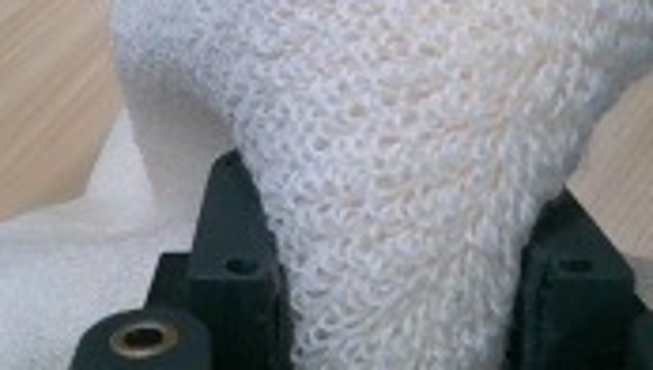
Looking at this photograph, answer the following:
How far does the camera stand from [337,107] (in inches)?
3.15

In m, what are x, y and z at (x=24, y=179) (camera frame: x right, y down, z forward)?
(-0.168, -0.003, 0.446)

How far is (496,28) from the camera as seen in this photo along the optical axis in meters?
0.08

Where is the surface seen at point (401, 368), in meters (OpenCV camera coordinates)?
(0.007, 0.017, 0.077)

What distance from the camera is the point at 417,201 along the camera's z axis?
0.258 ft

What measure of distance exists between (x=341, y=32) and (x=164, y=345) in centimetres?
3.4

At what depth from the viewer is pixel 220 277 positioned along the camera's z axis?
0.08 metres

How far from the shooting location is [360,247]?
0.256 ft

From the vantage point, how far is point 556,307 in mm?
78

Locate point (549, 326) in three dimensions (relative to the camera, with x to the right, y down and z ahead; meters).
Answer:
(0.021, 0.013, 0.079)

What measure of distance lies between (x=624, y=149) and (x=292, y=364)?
0.37 meters

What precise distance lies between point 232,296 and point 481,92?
0.101 ft

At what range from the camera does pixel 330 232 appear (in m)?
0.08

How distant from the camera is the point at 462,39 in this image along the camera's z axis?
7.8 centimetres

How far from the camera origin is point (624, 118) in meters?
0.43
